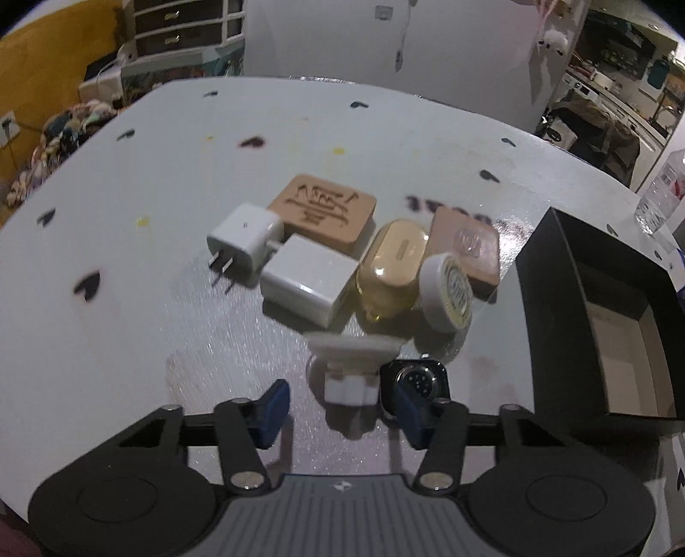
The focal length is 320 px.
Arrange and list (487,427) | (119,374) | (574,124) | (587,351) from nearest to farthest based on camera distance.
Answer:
(487,427)
(587,351)
(119,374)
(574,124)

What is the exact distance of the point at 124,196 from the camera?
26.1 centimetres

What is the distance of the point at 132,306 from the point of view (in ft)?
0.653

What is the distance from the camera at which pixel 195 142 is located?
32.2 cm

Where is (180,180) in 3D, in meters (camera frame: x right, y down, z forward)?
(-0.165, -0.136, 0.278)

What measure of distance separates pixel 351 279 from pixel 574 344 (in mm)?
152

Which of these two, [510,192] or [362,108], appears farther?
[362,108]

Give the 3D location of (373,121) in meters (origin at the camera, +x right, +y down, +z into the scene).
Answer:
(0.044, -0.266, 0.386)

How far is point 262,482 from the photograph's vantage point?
60mm

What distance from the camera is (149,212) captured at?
25.1cm

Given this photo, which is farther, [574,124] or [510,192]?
[574,124]

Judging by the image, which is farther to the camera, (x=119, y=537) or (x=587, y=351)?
(x=587, y=351)

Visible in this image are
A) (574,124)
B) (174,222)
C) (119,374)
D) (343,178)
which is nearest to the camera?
(119,374)

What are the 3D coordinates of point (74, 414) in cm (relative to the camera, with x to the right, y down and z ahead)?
(-17.9, 6.8, 15.0)

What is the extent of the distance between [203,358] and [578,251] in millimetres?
327

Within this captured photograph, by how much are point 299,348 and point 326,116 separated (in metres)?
0.344

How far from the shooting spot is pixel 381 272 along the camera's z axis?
190 millimetres

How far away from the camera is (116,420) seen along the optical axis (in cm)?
15.6

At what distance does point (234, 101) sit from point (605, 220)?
61.0cm

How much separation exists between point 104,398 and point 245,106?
1.393 ft

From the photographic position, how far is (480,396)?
19.4cm

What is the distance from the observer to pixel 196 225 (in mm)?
247

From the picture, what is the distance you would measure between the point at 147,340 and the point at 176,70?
0.932 m
